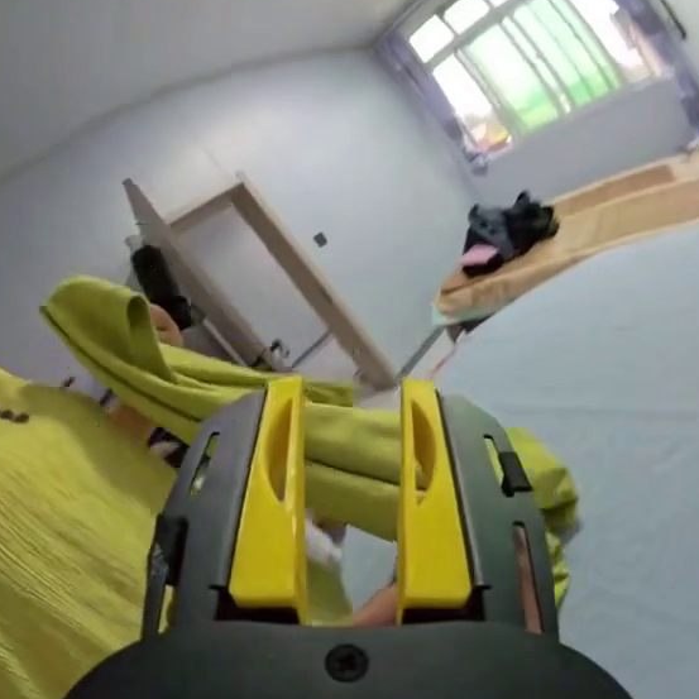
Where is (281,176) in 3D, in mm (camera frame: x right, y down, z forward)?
(-695, -1790, 3395)

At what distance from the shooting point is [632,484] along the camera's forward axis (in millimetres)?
432

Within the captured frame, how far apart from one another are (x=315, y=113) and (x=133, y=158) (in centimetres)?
202.0

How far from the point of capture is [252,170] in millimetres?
3276

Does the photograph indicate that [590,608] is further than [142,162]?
No

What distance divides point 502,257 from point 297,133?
258.8 cm

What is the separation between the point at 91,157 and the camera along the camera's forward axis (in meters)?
2.61

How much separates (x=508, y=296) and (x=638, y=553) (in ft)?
6.90

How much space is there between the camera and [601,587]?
0.34 metres

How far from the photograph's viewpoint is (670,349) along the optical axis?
0.58 m

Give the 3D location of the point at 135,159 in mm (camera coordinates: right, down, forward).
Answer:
(-2021, -1873, 2795)

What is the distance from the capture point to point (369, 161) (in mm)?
3819

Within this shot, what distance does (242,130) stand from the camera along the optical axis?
127.59 inches

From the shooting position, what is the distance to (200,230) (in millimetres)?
3214

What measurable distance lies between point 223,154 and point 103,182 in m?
1.19

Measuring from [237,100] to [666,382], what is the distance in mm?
4268

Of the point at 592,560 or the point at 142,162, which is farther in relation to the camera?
the point at 142,162

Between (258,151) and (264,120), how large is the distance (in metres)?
0.42

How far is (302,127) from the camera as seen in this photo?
3517 millimetres

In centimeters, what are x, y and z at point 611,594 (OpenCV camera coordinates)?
(36.4, 32.2, 32.2)
